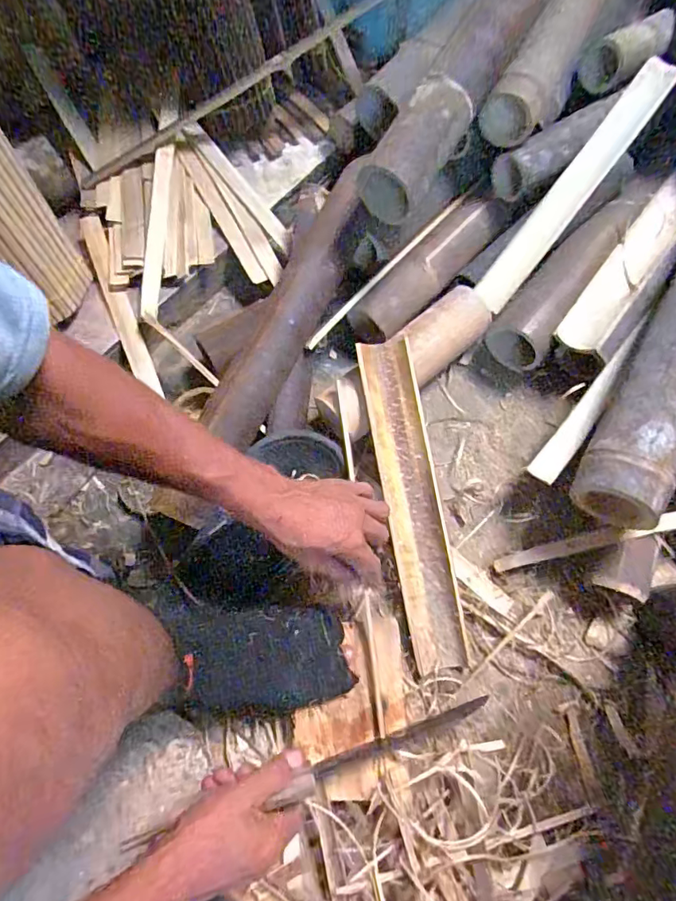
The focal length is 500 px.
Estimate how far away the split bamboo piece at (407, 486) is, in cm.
56.6
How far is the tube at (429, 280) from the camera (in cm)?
65.3
